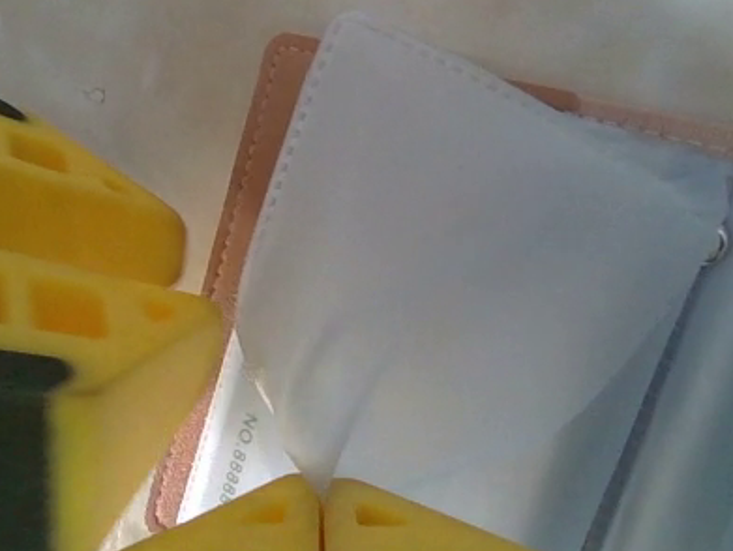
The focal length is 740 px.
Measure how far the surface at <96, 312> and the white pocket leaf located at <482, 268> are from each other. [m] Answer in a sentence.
In the real scene, the surface at <96, 312> and the white pocket leaf located at <482, 268> are separated by 0.057 m, point to point.
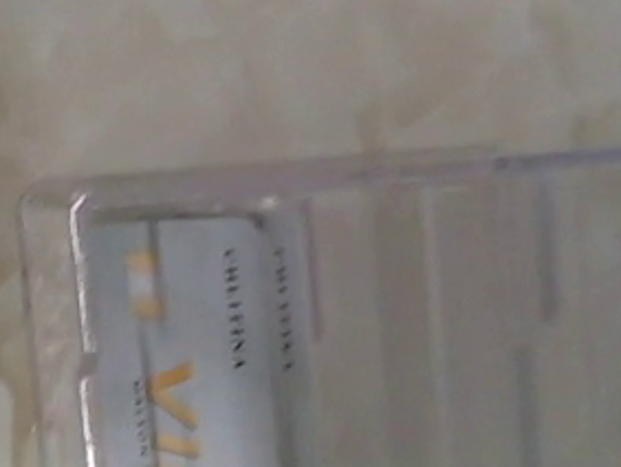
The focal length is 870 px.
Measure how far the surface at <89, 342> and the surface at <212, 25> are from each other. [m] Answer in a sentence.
In the real scene, the surface at <89, 342> and the surface at <212, 25> are separated by 0.067 m, point to point.
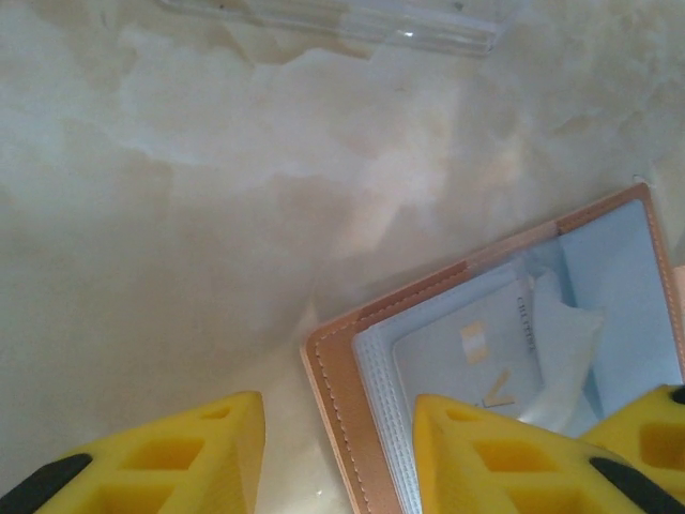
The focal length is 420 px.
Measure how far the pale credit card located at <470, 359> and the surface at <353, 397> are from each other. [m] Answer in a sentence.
In the real scene, the pale credit card located at <470, 359> and the surface at <353, 397> are separated by 0.037 m, point to point.
